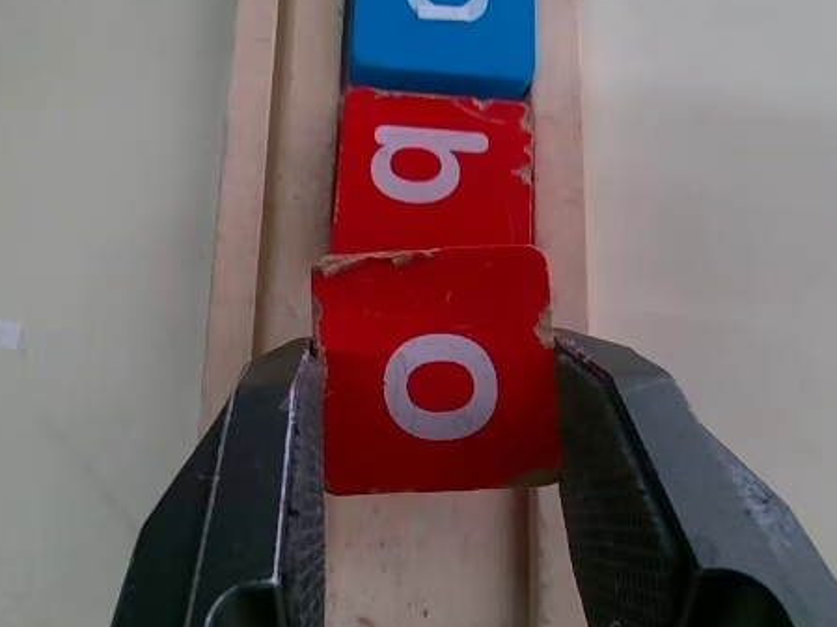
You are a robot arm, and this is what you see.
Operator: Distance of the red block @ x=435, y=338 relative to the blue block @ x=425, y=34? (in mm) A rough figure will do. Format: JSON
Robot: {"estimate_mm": 55}
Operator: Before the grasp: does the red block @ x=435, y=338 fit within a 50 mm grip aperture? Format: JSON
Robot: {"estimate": true}
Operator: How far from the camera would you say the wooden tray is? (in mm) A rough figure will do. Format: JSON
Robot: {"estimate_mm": 106}
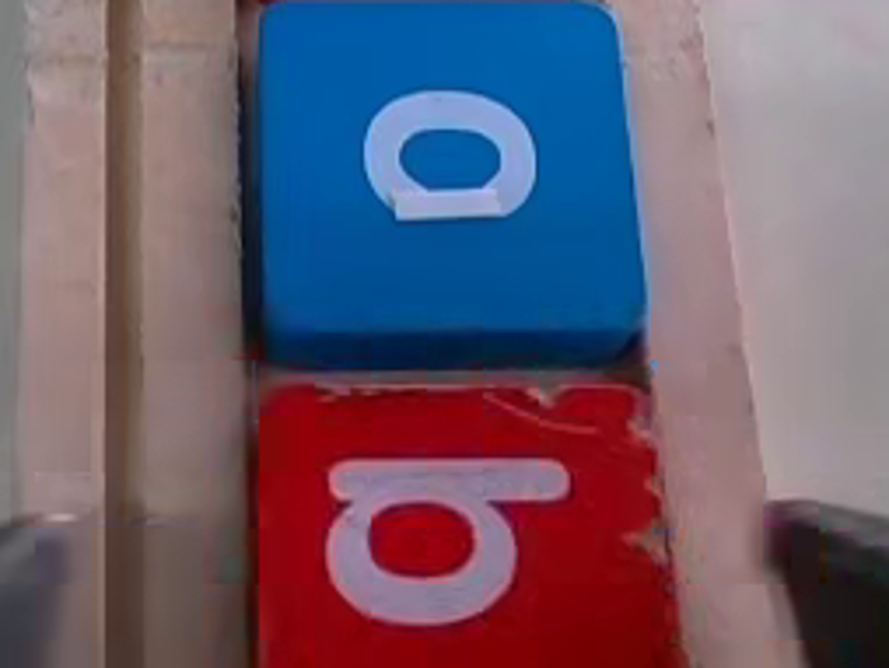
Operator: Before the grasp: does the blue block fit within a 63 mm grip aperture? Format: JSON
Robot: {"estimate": true}
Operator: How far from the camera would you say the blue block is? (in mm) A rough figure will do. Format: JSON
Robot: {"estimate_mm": 111}
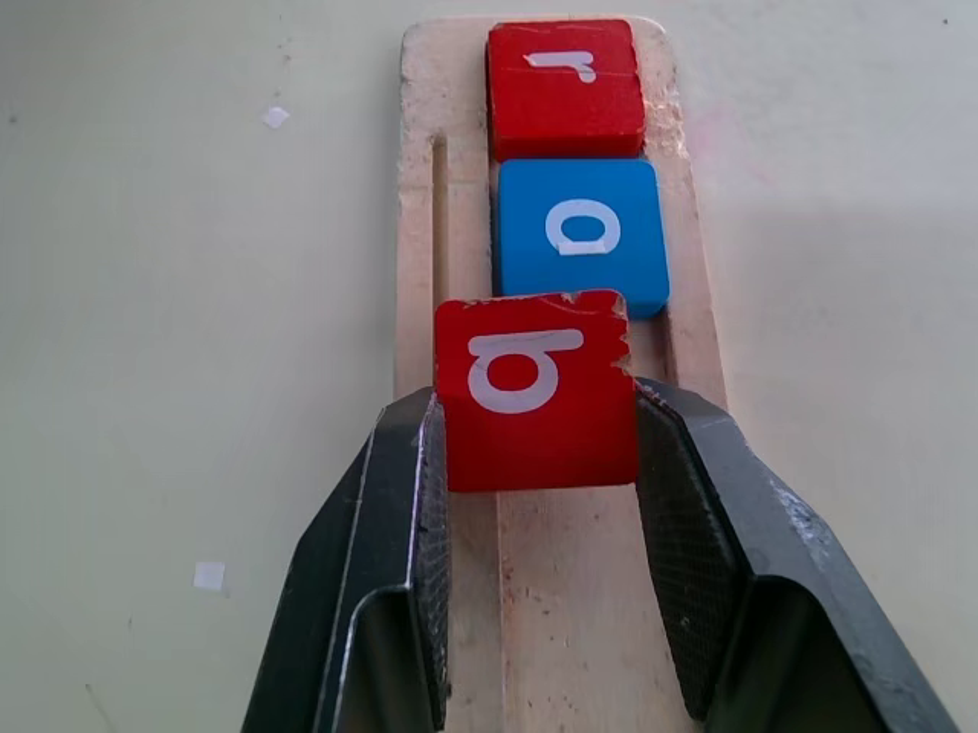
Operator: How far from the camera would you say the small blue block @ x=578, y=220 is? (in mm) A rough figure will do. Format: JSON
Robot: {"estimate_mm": 114}
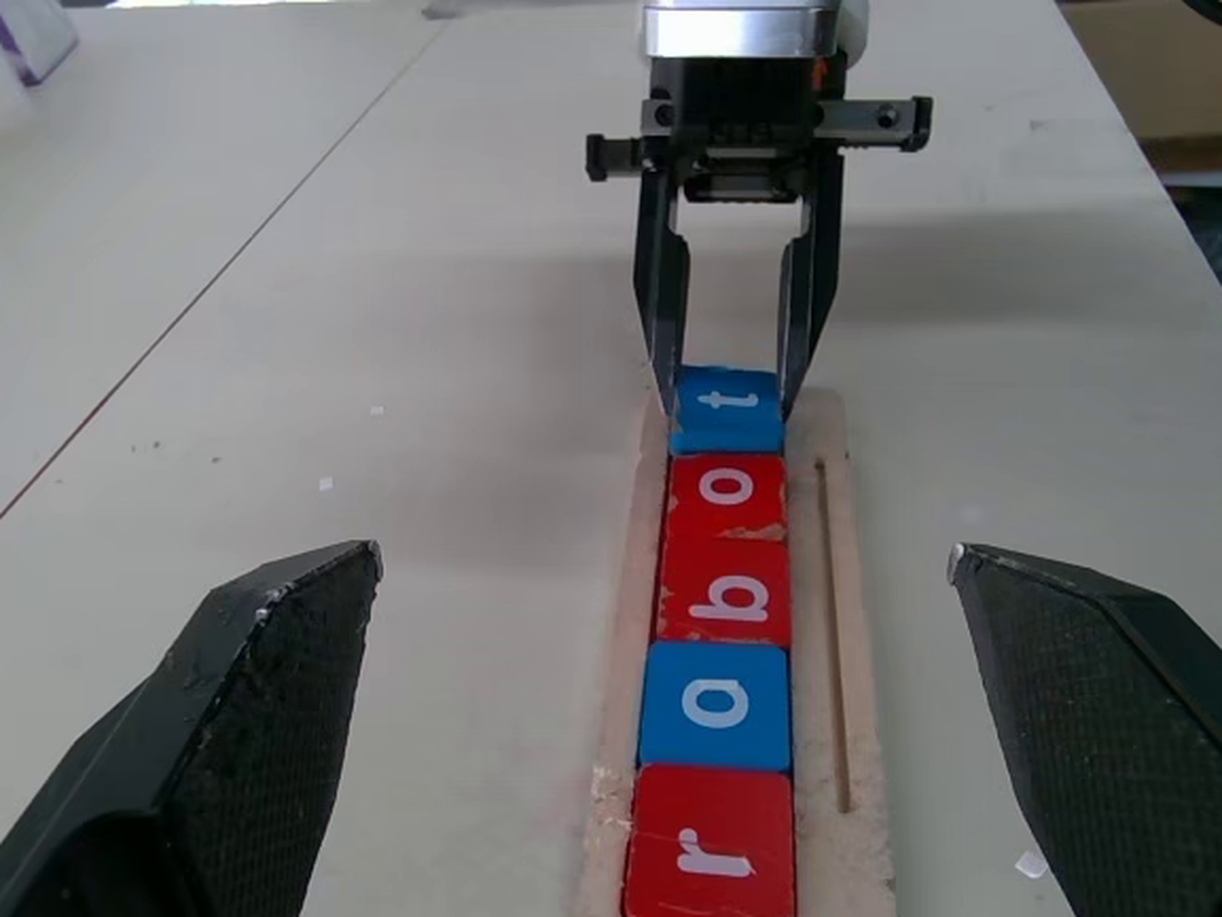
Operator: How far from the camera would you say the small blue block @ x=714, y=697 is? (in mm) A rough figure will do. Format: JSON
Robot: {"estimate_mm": 182}
